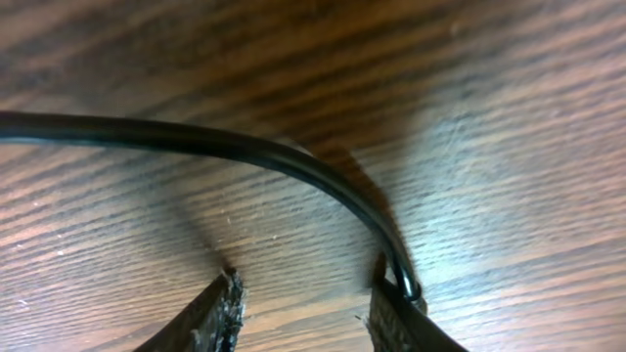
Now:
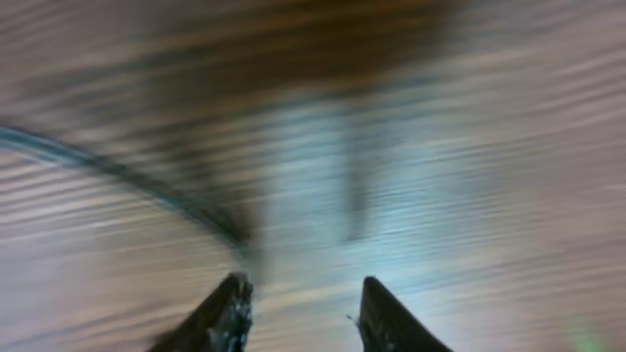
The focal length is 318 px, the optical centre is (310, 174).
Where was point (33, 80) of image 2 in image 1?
out of view
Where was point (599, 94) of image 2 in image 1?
out of view
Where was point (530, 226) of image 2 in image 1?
[603, 214]
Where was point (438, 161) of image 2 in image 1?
[462, 141]
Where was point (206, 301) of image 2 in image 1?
on the gripper
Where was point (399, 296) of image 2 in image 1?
[432, 307]
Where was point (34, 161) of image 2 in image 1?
out of view
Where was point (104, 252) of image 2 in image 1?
[86, 282]
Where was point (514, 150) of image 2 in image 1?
[575, 112]
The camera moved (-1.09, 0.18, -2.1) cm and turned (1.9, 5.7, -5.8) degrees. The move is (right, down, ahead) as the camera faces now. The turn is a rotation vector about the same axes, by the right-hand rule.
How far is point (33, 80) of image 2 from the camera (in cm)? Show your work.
Match in image 1: out of view, so can't triangulate
Depth by eye ≈ 7.2 cm
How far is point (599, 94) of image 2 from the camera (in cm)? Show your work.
Match in image 1: out of view, so can't triangulate
Depth by eye ≈ 7.2 cm
